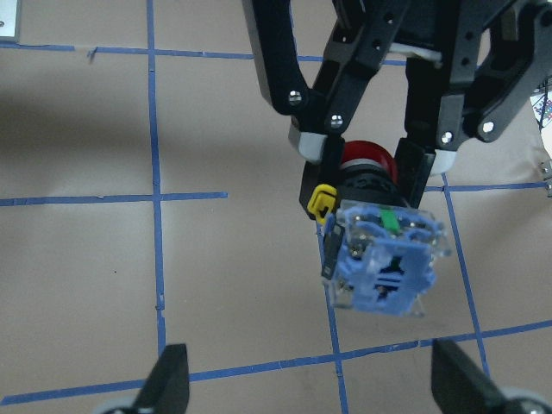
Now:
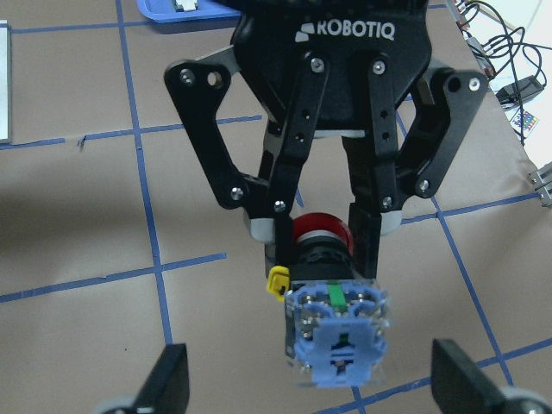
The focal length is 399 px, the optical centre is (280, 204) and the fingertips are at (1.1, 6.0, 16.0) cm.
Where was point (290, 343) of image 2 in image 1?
[329, 263]
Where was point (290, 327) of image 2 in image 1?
[331, 246]
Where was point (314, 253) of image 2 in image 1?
[362, 179]
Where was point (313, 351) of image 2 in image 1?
[360, 271]
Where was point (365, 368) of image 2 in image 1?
[407, 298]
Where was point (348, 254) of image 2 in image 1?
[395, 187]
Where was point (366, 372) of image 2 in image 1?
[408, 302]
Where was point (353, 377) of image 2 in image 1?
[393, 306]
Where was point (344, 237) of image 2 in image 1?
[389, 172]
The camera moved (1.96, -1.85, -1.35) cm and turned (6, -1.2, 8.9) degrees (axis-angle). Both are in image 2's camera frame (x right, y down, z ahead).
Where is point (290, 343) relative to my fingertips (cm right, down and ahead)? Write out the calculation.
In image 1: (329, 263)
Lens distortion: small
With the camera's turn undone = (329, 263) rotated by (-6, 1.2, -8.9) degrees = (351, 297)
Disparity in x = 351 - 290 = 61 px
Pixels from centre = 351 - 280 = 71 px
Depth = (focal length * move right - pixels from centre * move ahead) / disparity = (399 * 1.96 - 71 * (-1.35)) / 61 = (782.04 - (-95.85)) / 61 = 877.89 / 61 = 14.4 cm
Right of the camera = (x - centre x) * depth / focal length = (290 - 280) * 14.4 / 399 = 0.4 cm
Down from the camera = (y - centre y) * depth / focal length = (343 - 204) * 14.4 / 399 = 5.0 cm
Offset = (right, down, depth) - fingertips = (0.4, 5.0, 14.4) - (1.1, 6.0, 16.0) = (-0.7, -1.0, -1.6) cm
Between the fingers? maybe
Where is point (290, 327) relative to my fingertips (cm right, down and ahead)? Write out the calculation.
In image 1: (331, 246)
Lens distortion: small
With the camera's turn undone = (331, 246) rotated by (-6, 1.2, -8.9) degrees = (350, 280)
Disparity in x = 350 - 290 = 60 px
Pixels from centre = 350 - 280 = 70 px
Depth = (focal length * move right - pixels from centre * move ahead) / disparity = (399 * 1.96 - 70 * (-1.35)) / 60 = (782.04 - (-94.5)) / 60 = 876.54 / 60 = 14.6 cm
Right of the camera = (x - centre x) * depth / focal length = (290 - 280) * 14.6 / 399 = 0.4 cm
Down from the camera = (y - centre y) * depth / focal length = (327 - 204) * 14.6 / 399 = 4.5 cm
Offset = (right, down, depth) - fingertips = (0.4, 4.5, 14.6) - (1.1, 6.0, 16.0) = (-0.7, -1.5, -1.4) cm
Between the fingers? maybe
